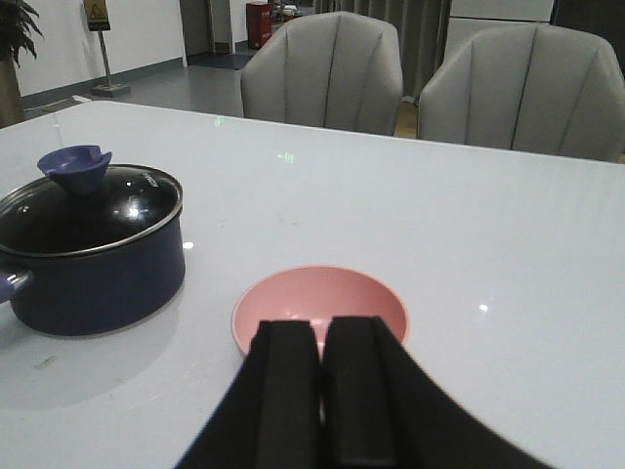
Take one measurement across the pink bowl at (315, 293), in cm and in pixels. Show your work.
True size ≈ 13.6 cm
Opposite edges: (233, 311), (405, 306)
Size in pixels = √((405 - 233)² + (311 - 306)²) = 172 px
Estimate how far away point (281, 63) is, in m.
1.44
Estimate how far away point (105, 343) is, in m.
0.42
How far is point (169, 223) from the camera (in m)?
0.44
